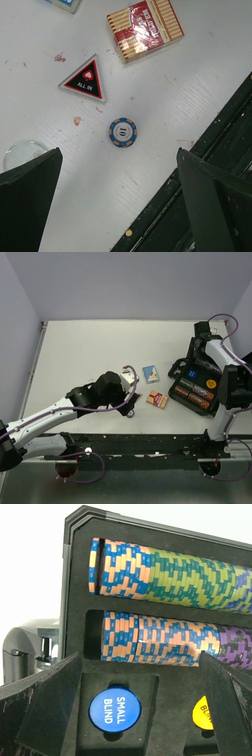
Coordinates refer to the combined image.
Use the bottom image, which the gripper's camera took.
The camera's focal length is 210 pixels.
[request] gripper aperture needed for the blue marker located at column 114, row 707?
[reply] About 5.0 centimetres across.
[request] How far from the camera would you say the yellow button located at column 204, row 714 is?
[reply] Approximately 22.1 centimetres.
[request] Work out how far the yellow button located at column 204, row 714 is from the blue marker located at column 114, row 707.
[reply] They're about 9.7 centimetres apart.
